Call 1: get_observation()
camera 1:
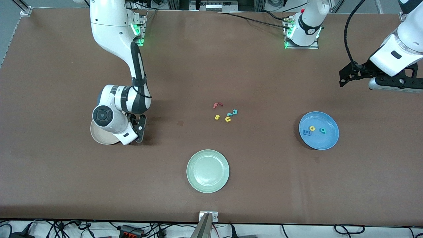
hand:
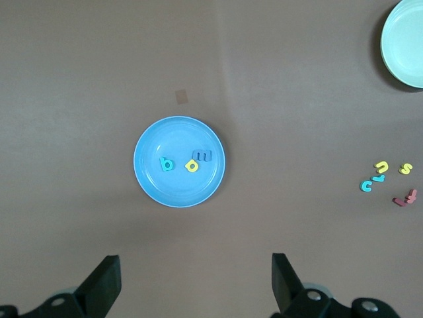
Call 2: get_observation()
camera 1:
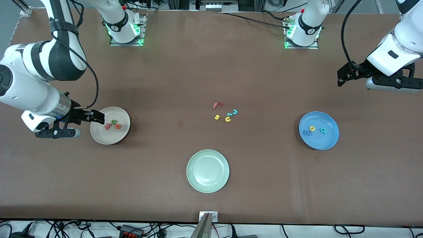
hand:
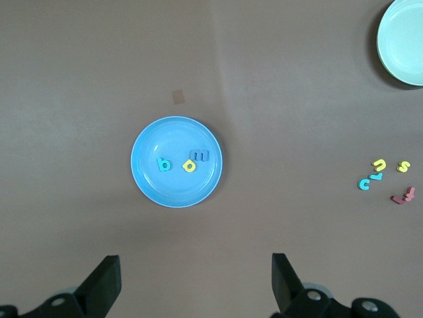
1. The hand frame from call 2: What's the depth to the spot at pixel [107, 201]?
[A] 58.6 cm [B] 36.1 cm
A
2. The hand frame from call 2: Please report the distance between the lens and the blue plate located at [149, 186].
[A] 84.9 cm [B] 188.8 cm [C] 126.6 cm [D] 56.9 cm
D
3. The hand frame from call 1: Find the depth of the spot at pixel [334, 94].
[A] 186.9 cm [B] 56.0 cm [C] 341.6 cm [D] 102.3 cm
B
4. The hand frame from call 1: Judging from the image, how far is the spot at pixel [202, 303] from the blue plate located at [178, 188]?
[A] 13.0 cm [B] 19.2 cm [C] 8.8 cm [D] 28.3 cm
D
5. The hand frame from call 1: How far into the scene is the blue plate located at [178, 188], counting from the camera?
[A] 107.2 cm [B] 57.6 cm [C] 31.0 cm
B
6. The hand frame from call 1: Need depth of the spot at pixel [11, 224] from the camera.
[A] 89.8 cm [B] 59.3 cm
B
